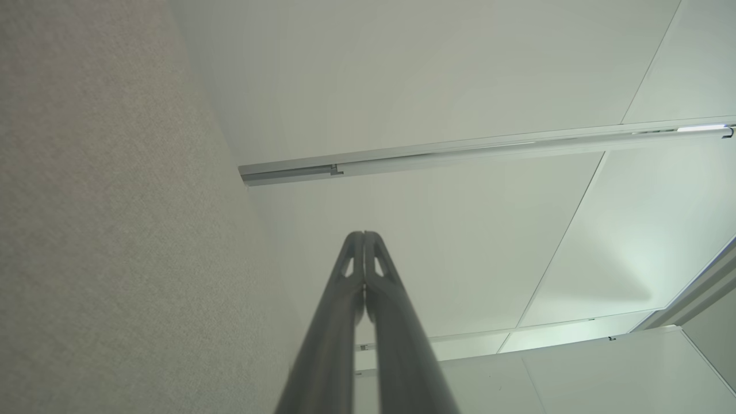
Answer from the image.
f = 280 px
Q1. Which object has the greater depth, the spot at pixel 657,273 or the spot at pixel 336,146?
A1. Probably the spot at pixel 657,273.

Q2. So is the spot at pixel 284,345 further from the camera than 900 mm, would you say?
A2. no

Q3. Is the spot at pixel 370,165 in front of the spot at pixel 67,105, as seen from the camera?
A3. no

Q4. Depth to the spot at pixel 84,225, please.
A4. It's roughly 149 mm from the lens.

